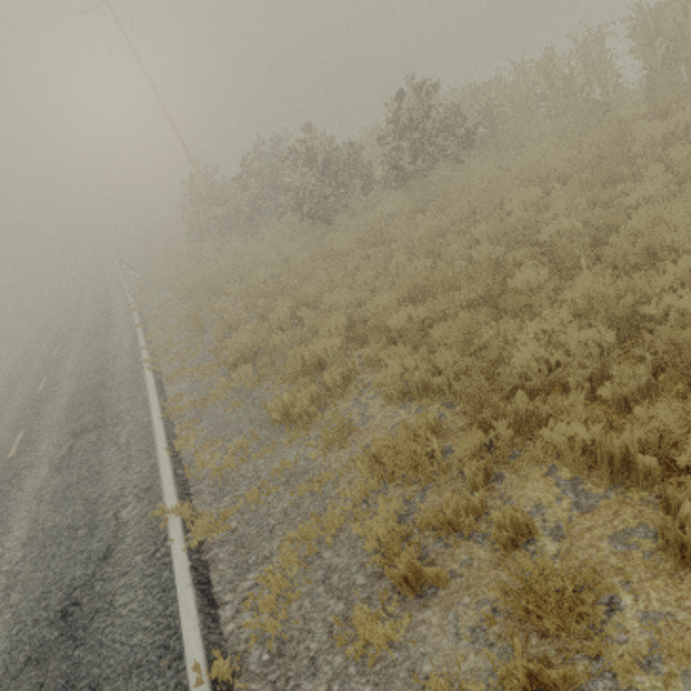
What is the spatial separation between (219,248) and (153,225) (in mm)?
30984

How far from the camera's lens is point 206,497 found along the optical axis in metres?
7.75

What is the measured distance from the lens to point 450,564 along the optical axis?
4.86m

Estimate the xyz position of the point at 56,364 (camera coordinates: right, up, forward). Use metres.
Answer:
(-10.64, -0.76, 21.72)

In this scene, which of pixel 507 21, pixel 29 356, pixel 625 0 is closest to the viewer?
pixel 29 356

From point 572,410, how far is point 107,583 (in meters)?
5.32

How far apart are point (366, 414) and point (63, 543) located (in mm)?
4596

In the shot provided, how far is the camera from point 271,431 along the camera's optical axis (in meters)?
8.70

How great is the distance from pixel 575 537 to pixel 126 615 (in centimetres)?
442

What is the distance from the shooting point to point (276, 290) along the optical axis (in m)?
14.7

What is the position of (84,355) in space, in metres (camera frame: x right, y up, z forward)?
(-9.06, -0.39, 20.59)

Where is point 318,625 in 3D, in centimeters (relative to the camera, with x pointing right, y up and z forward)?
(-23, -236, 490)

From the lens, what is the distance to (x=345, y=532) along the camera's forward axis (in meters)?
5.85

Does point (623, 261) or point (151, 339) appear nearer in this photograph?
point (623, 261)

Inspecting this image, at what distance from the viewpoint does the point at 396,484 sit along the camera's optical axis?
20.2 feet

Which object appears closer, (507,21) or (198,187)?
(198,187)

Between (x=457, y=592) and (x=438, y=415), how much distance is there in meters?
2.67

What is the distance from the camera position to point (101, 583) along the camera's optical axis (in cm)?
669

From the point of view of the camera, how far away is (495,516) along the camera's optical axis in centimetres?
477

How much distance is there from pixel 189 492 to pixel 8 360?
29944 millimetres

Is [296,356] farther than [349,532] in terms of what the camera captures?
Yes

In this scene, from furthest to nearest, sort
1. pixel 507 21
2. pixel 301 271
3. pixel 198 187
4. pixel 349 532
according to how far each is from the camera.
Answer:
pixel 507 21, pixel 198 187, pixel 301 271, pixel 349 532
